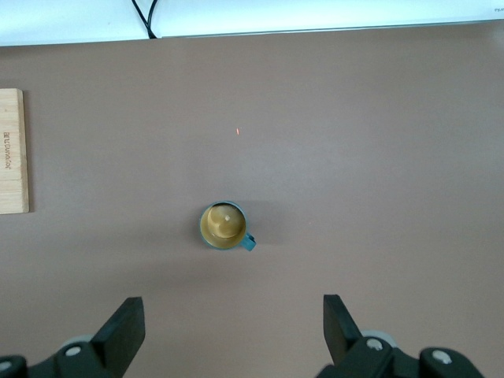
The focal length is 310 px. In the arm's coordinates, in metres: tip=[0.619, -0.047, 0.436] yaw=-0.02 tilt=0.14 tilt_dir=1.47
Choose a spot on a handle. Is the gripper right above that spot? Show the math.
Handle: pixel (249, 242)
Spot straight below the gripper: (243, 228)
Error right in the image ~ 0.009 m
Error up in the image ~ -0.021 m
Image right, in the arm's axes = (cos(yaw), sin(yaw)) = (cos(-0.02), sin(-0.02)) = (1.000, -0.020)
Image up, in the arm's axes = (-sin(yaw), cos(yaw)) = (0.020, 1.000)
Move = error right * image right + error up * image up = 0.009 * (1.000, -0.020) + (-0.021) * (0.020, 1.000) = (0.009, -0.021) m
Target = tip + move = (0.619, -0.047) + (0.009, -0.021) = (0.628, -0.068) m
Length of the move = sqrt(0.009**2 + (-0.021)**2) = 0.023 m
Lined up (within 0.02 m)? 0.023 >= 0.02, so no
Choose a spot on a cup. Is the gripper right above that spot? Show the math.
Cup: pixel (223, 220)
Spot straight below the gripper: (243, 228)
Error right in the image ~ -0.040 m
Error up in the image ~ 0.011 m
Image right, in the arm's axes = (cos(yaw), sin(yaw)) = (cos(-0.02), sin(-0.02)) = (1.000, -0.020)
Image up, in the arm's axes = (-sin(yaw), cos(yaw)) = (0.020, 1.000)
Move = error right * image right + error up * image up = -0.040 * (1.000, -0.020) + 0.011 * (0.020, 1.000) = (-0.040, 0.012) m
Target = tip + move = (0.619, -0.047) + (-0.040, 0.012) = (0.579, -0.035) m
Length of the move = sqrt((-0.040)**2 + 0.012**2) = 0.042 m
Lined up (within 0.02 m)? 0.042 >= 0.02, so no
